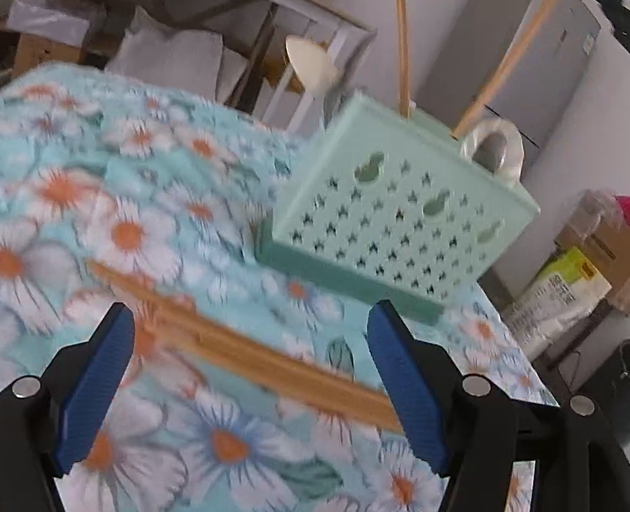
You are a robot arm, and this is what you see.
What's the camera's distance to the point at (388, 403), in centimetres? about 22.9cm
Please tell me the depth of the point at (559, 10) as seen from the camera. [centimetres] about 152.0cm
What's the depth of the point at (545, 278) in this frame, in centimetres? about 142.9cm
